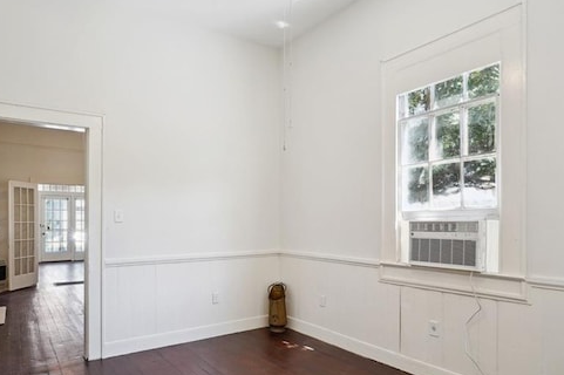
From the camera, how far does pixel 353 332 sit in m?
3.52

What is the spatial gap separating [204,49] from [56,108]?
5.32 feet

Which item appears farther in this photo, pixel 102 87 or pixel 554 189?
pixel 102 87

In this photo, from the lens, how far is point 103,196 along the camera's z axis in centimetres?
325

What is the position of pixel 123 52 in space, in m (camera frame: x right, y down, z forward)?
(-1.47, -1.25, 3.47)

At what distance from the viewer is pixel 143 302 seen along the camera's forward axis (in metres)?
3.44

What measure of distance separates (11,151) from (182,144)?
5316 mm

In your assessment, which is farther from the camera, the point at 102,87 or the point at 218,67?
the point at 218,67

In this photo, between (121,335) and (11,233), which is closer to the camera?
(121,335)

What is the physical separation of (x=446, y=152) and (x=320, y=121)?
1387mm

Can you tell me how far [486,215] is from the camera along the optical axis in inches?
106

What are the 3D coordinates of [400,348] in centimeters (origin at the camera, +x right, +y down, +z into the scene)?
(95, 132, 313)

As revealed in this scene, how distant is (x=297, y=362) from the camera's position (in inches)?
126

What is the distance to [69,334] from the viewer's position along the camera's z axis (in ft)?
12.3

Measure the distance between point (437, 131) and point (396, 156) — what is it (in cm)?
37

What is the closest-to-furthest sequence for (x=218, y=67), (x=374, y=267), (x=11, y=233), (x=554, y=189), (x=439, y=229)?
(x=554, y=189) → (x=439, y=229) → (x=374, y=267) → (x=218, y=67) → (x=11, y=233)

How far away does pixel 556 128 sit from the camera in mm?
2422

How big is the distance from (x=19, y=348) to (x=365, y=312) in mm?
3238

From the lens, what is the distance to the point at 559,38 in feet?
8.00

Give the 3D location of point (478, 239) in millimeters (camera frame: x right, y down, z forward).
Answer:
(1297, 353, 2650)

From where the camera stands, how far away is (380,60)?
3456 millimetres

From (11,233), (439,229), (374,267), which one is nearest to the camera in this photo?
(439,229)

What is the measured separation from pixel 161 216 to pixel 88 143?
931 mm
